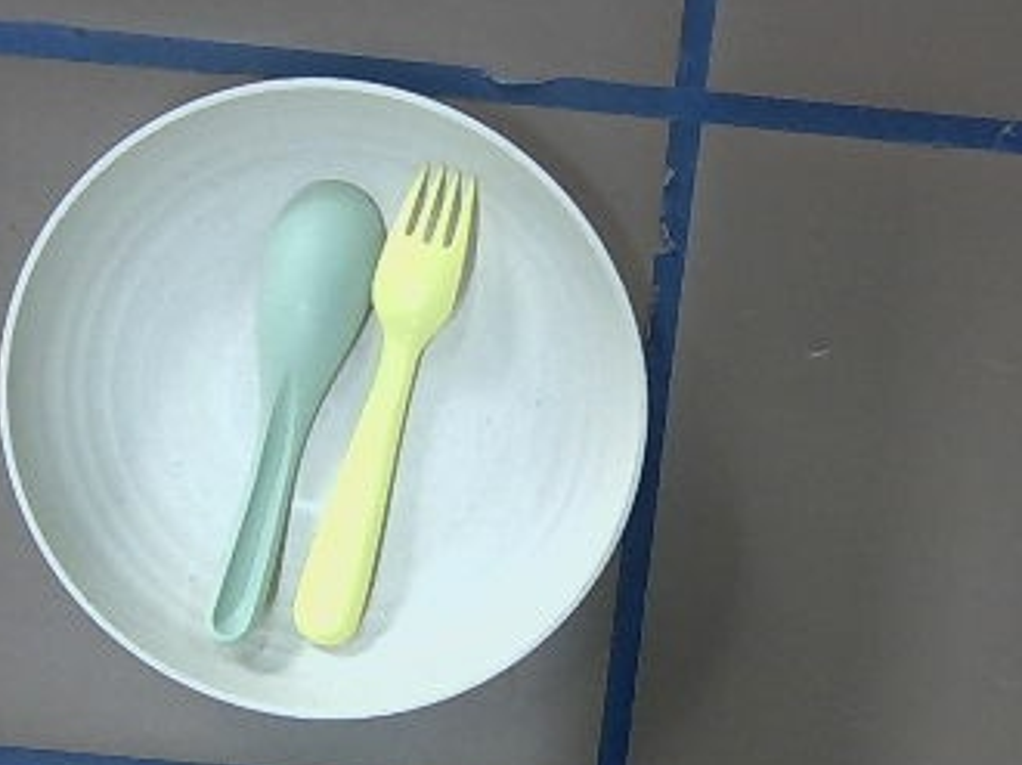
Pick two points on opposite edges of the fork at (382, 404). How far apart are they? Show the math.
True span ≈ 15.5 cm
Edges: (318, 643), (447, 168)
Span in pixels = sqrt((447 - 318)^2 + (643 - 168)^2) = 492 px
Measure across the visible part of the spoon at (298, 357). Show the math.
True span ≈ 14.6 cm
Edges: (238, 636), (338, 179)
Span in pixels = sqrt((338 - 238)^2 + (636 - 179)^2) = 468 px
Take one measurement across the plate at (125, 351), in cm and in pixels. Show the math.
True span ≈ 19.6 cm
Edges: (322, 78), (322, 716)
Span in pixels = 716 - 78 = 638 px
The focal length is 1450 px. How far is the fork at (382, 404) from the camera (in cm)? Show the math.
Depth = focal length * true span / span in pixels = 1450 * 15.5 / 492 = 45.7 cm
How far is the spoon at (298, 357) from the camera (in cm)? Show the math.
Depth = focal length * true span / span in pixels = 1450 * 14.6 / 468 = 45.2 cm
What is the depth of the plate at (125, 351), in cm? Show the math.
Depth = focal length * true span / span in pixels = 1450 * 19.6 / 638 = 44.5 cm
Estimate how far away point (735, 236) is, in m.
0.45
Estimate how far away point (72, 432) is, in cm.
44.7
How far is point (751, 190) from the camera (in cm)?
45.0
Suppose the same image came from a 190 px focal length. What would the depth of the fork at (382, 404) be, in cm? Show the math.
Depth = focal length * true span / span in pixels = 190 * 15.5 / 492 = 6.0 cm
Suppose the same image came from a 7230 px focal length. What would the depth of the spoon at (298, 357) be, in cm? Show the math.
Depth = focal length * true span / span in pixels = 7230 * 14.6 / 468 = 225.6 cm
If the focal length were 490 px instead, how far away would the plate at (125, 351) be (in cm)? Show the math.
Depth = focal length * true span / span in pixels = 490 * 19.6 / 638 = 15.1 cm
